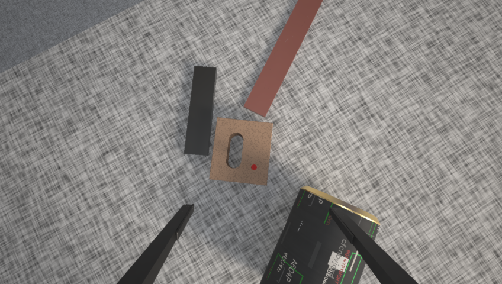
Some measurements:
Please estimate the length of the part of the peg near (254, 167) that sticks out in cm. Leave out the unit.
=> 3.6
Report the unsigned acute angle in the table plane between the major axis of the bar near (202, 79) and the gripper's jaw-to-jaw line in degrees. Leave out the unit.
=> 87
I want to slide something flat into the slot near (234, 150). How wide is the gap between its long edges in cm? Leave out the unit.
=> 1.6
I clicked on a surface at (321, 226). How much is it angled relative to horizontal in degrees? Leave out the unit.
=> 32
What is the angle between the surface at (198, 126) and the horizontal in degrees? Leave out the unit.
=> 0
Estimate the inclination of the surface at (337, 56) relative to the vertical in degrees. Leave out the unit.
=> 90
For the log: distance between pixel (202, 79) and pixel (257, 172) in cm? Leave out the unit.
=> 12.7
